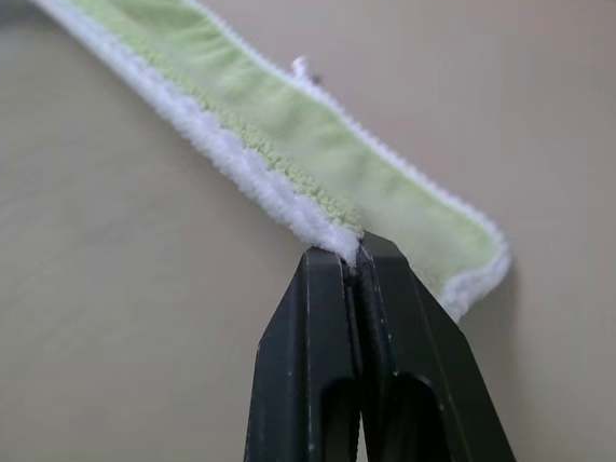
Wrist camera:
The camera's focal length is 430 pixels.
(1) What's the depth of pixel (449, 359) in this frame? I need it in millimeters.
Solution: 61 mm
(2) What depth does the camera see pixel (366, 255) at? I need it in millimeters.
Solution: 79 mm
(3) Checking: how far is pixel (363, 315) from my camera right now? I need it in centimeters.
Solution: 7.1 cm
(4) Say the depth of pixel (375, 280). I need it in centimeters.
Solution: 7.2 cm
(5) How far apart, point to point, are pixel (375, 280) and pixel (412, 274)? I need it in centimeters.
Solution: 0.7 cm
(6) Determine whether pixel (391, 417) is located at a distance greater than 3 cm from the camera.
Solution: yep
